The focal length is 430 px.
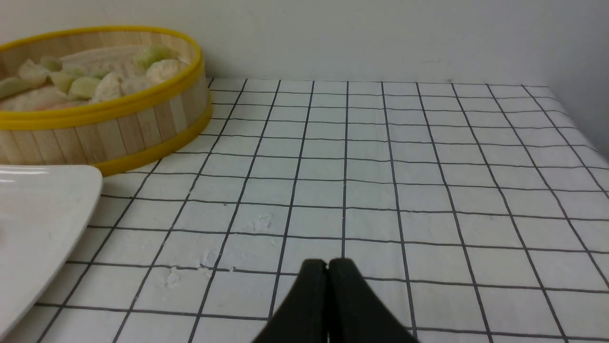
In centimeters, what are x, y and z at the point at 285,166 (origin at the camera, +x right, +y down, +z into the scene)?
(-2.9, -1.4, 45.0)

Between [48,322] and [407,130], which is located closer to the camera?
[48,322]

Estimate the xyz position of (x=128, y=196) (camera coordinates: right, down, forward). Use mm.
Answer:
(-175, 16, 410)

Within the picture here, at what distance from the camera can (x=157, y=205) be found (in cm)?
39.9

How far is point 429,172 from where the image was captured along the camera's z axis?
440 mm

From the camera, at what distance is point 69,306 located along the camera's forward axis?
309mm

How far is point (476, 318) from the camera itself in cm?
30.1

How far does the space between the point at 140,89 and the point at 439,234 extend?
1.214 feet

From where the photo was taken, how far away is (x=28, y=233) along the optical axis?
363 millimetres

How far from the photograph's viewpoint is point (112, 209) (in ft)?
1.296

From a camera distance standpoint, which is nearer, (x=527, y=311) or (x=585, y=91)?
(x=527, y=311)

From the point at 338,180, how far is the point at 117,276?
213mm

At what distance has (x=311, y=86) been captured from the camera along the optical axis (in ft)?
1.987

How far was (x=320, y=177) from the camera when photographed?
0.434 m

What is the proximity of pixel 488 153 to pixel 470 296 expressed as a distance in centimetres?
20.4

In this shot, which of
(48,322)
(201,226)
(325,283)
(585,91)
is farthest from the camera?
(585,91)

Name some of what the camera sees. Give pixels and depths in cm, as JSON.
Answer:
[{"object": "plate", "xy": [38, 214], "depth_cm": 38.2}]

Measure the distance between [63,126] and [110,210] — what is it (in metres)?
0.088
